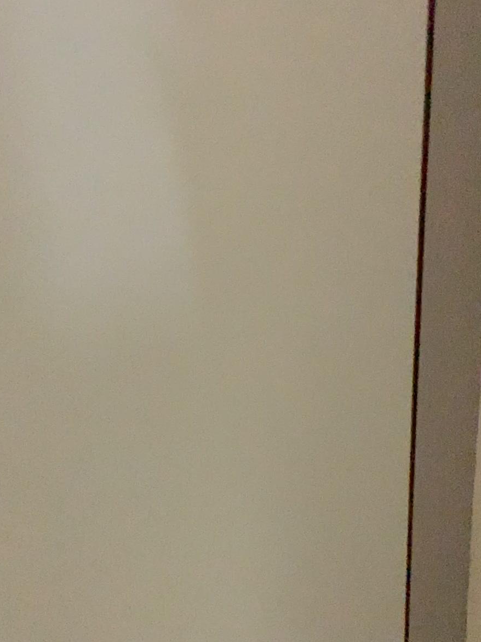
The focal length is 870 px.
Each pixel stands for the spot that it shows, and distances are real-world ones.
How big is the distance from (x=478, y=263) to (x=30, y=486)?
322 millimetres

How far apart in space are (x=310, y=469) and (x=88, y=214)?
0.23m

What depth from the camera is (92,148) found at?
495mm

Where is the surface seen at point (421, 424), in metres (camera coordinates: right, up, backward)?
(0.13, -0.07, -0.60)

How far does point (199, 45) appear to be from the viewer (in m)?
0.48

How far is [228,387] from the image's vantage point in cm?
56

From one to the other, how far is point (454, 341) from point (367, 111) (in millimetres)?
166

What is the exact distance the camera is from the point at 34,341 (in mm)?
531

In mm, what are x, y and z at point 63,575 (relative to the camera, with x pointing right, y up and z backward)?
(-119, -173, -594)

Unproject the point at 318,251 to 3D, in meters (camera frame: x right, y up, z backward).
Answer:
(0.05, 0.04, -0.54)

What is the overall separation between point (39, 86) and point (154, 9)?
7cm

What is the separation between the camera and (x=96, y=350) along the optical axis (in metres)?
0.54

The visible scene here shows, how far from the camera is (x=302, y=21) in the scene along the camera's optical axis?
487 mm

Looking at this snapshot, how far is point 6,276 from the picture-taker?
513 mm

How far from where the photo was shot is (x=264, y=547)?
0.62 meters

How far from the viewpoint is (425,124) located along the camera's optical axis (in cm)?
52

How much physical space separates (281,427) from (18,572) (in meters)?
0.20

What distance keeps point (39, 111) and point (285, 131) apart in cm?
14
